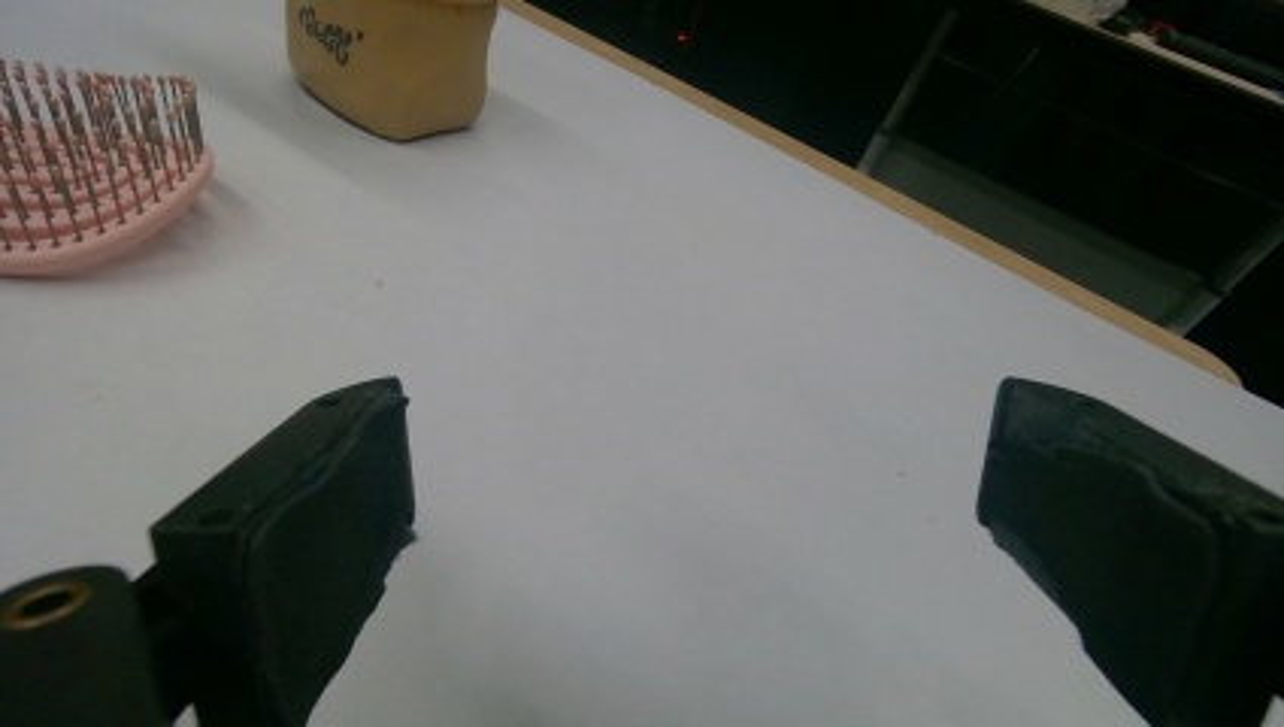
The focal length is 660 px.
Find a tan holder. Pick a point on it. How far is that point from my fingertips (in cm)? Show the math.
Where the fingertips would meet: at (692, 401), depth ≈ 11.2 cm
Tan holder: at (395, 62), depth ≈ 25.4 cm
Forward = object depth - fingertip depth = 25.4 - 11.2 = 14.2 cm
Right of the fingertips ≈ -10.4 cm
Down from the fingertips ≈ -12.3 cm
Total distance = √(forward² + right² + down²) = √(14.2² + (-10.4)² + (-12.3)²) = 21.5 cm
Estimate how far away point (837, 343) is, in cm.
26.0
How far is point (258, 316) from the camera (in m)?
0.183
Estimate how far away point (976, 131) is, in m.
1.541
